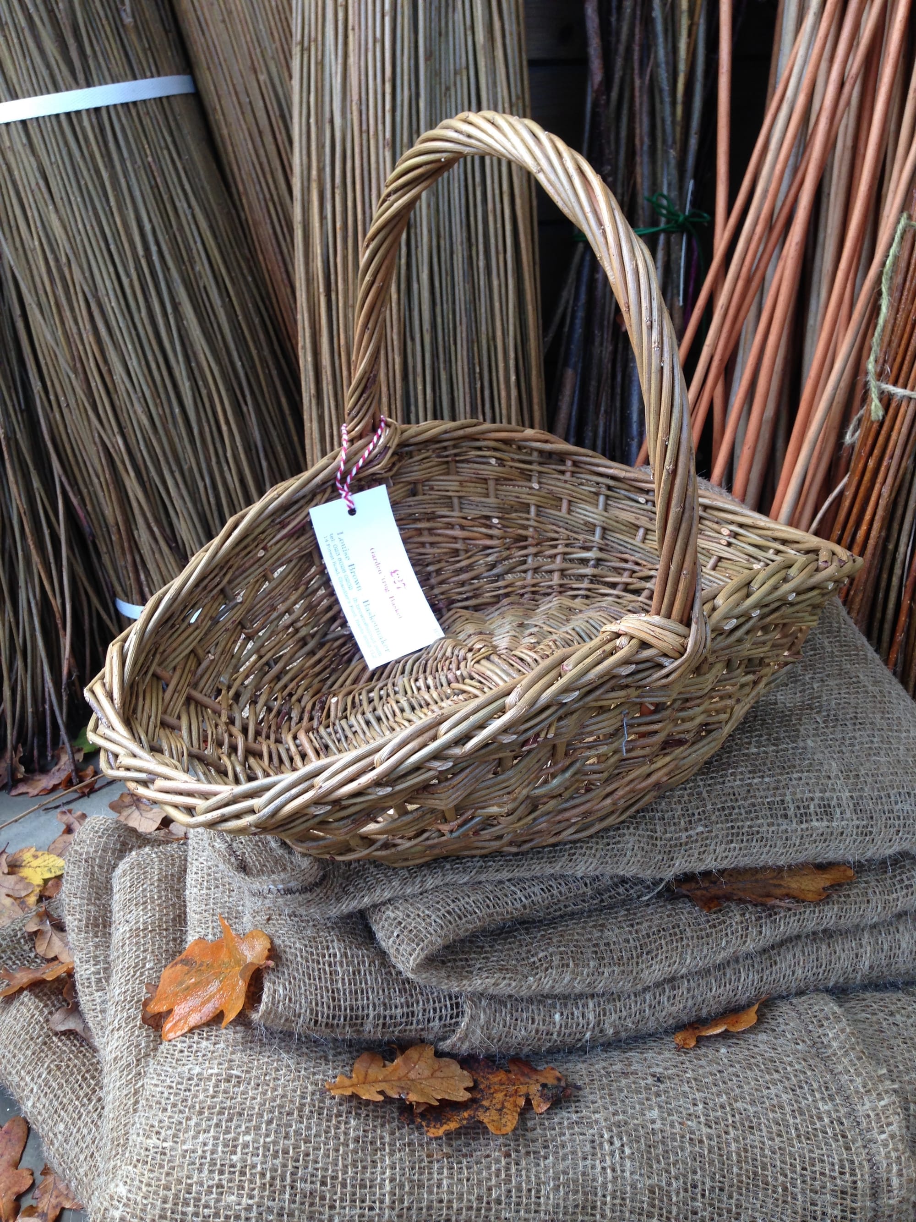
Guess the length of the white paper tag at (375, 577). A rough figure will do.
That's around 9 cm.
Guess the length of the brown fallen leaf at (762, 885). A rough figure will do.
That's around 9 cm.
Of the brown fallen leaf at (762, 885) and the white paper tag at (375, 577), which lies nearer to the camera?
Going with the brown fallen leaf.
